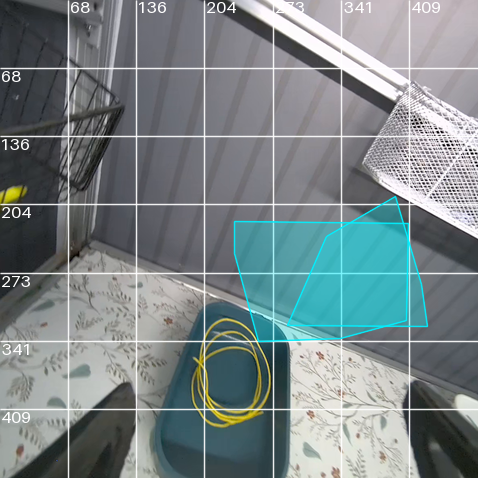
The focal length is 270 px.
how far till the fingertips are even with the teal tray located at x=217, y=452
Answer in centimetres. 14.3 cm
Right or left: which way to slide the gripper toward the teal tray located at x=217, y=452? Left
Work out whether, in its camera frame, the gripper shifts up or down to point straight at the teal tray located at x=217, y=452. Down
